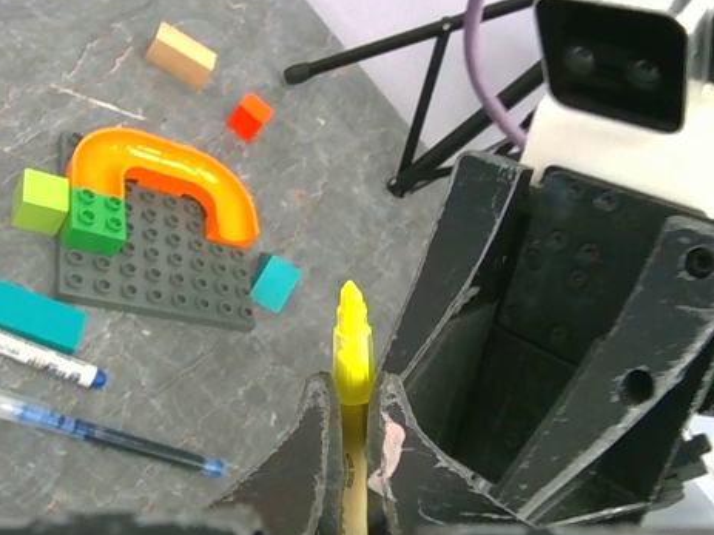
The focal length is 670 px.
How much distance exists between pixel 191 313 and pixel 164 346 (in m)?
0.03

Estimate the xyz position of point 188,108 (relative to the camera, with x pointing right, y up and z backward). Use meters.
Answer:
(-0.135, 0.127, -0.546)

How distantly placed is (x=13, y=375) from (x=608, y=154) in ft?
0.99

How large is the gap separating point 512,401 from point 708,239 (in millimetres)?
75

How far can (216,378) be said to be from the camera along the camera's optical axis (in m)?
0.41

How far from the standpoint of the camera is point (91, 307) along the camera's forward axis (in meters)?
0.39

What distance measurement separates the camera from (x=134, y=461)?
1.152ft

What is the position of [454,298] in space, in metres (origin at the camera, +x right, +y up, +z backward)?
(0.027, -0.009, -0.183)

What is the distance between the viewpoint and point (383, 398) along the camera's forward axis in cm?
12.3

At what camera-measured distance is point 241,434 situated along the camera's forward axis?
402 millimetres

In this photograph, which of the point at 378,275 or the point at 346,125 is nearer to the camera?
the point at 378,275

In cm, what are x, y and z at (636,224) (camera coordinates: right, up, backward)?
(7.4, 1.1, -17.6)

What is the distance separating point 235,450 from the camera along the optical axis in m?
0.39

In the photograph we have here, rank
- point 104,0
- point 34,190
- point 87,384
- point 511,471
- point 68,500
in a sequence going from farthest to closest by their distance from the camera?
point 104,0, point 34,190, point 87,384, point 68,500, point 511,471

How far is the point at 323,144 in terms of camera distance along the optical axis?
64.1cm

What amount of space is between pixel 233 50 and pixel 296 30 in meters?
0.12

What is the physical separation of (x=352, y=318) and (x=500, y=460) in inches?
3.93

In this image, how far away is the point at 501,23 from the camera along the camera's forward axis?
722 mm

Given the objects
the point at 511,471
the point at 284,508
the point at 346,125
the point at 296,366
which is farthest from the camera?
the point at 346,125

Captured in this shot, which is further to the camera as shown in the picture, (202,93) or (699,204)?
(202,93)

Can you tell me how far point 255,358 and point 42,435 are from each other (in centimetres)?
14.6

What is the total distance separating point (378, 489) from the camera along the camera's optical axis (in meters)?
0.09
